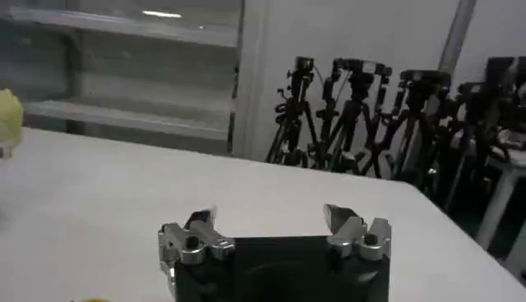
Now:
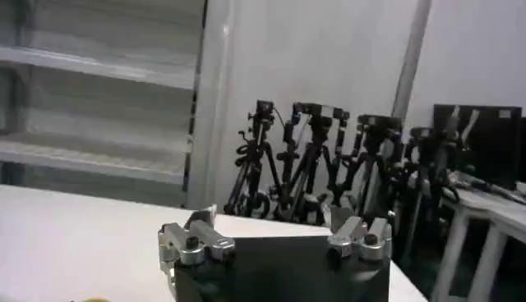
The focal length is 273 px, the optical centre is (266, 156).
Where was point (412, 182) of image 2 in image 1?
[456, 142]
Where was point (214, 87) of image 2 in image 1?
[251, 45]
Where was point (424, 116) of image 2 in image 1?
[476, 71]
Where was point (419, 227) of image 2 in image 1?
[460, 186]
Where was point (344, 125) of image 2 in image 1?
[386, 81]
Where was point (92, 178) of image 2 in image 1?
[142, 136]
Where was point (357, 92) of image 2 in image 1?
[402, 46]
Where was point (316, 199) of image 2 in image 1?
[353, 157]
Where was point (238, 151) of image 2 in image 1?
[277, 109]
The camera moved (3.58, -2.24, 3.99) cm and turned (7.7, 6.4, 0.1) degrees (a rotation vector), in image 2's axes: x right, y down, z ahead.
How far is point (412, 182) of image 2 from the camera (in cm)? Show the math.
Same point in image 1: (456, 142)
Lens distortion: small
Without the rotation = (456, 142) rotated by (-7.7, -6.4, -0.1) degrees = (414, 178)
Shift in y = 178 - 182 = -4 px, too small to triangulate
Depth by eye: about 130.1 cm
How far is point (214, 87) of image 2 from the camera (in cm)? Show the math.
Same point in image 1: (251, 45)
Lens distortion: small
Without the rotation = (251, 45) rotated by (-7.7, -6.4, -0.1) degrees = (221, 85)
Shift in x = 221 - 214 = 7 px, too small to triangulate
Depth by eye: about 143.9 cm
